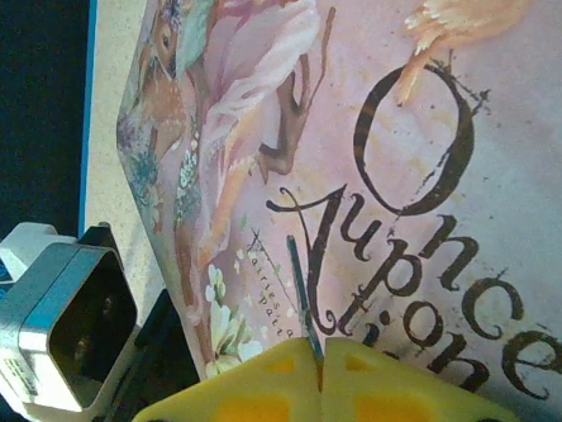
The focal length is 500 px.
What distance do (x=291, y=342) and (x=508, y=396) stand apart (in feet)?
0.12

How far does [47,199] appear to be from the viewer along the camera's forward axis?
0.70m

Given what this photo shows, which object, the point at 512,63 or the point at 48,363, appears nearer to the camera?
the point at 512,63

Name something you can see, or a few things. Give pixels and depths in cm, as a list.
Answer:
- key (303,297): 11.2 cm

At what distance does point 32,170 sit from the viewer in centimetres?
68.2

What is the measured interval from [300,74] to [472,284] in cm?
6.0

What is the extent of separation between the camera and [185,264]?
0.17m

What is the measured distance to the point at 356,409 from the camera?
0.229ft

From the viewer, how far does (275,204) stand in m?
0.12

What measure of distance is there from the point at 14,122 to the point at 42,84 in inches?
2.37

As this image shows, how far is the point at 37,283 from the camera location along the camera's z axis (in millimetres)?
166

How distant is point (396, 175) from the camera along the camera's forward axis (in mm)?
87

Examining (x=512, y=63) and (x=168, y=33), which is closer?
(x=512, y=63)

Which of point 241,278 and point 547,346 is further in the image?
point 241,278

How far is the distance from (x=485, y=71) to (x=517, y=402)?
4.8cm

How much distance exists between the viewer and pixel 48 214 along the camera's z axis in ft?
2.33

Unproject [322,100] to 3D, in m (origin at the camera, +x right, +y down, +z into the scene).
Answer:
(0.009, -0.023, 0.103)

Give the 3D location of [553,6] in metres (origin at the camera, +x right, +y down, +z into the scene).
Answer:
(0.036, -0.027, 0.061)
